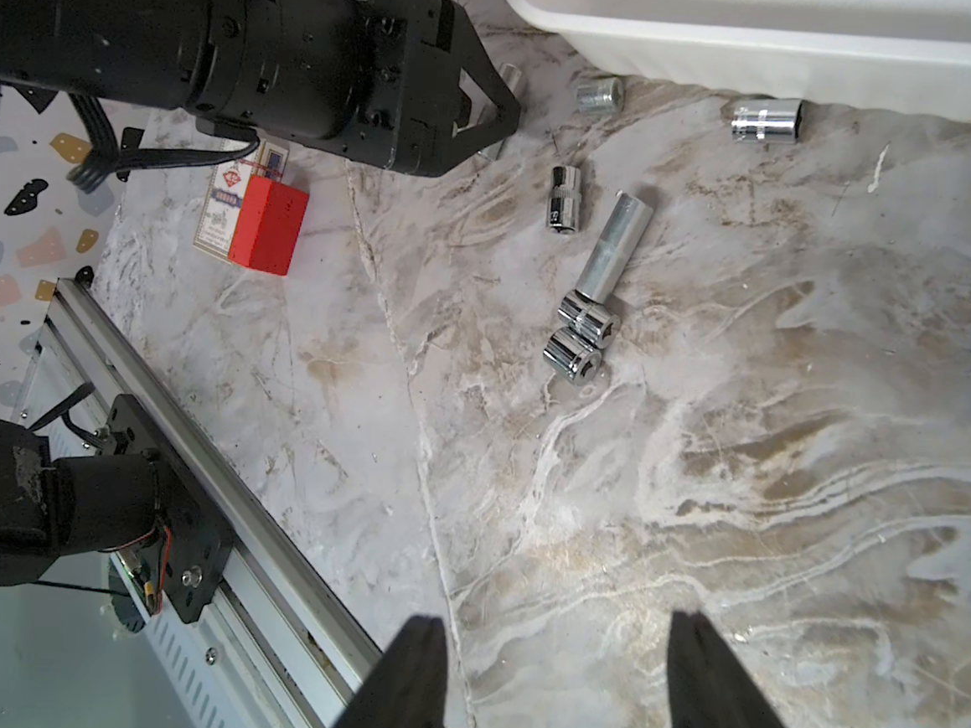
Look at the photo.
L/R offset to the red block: 20 cm left.
